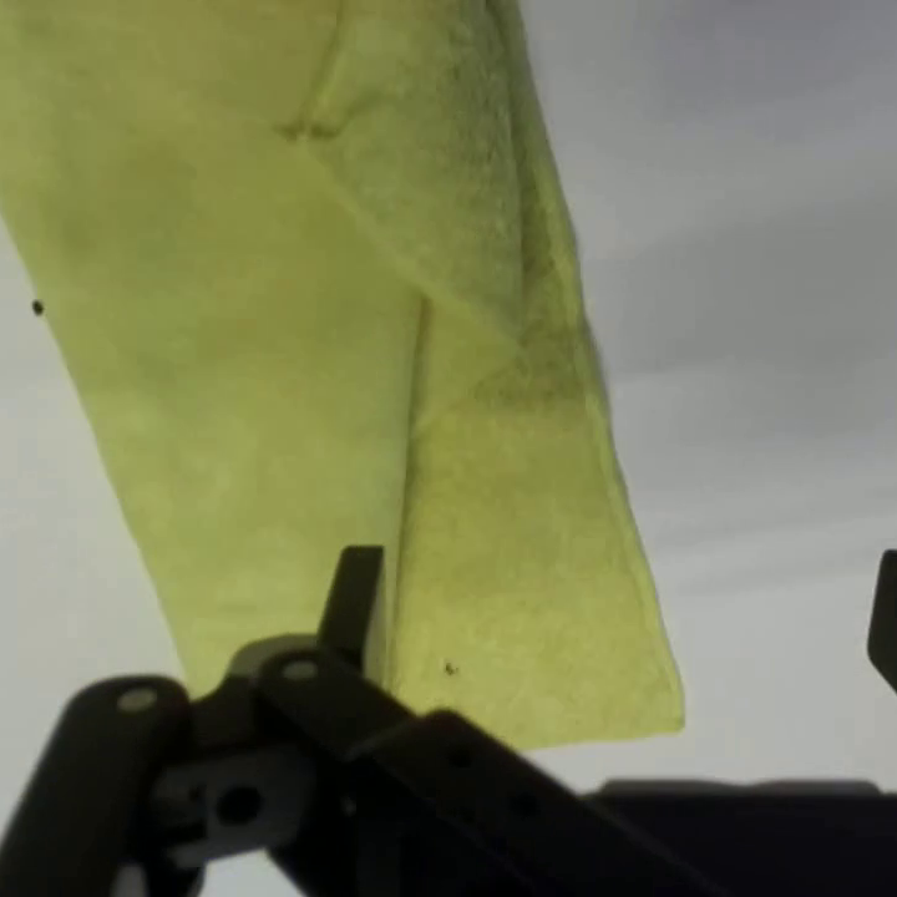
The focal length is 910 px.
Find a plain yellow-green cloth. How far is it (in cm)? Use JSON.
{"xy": [270, 170], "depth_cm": 23.1}
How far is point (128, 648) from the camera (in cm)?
33.7
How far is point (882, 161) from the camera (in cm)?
22.8
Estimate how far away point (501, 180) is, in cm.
22.9
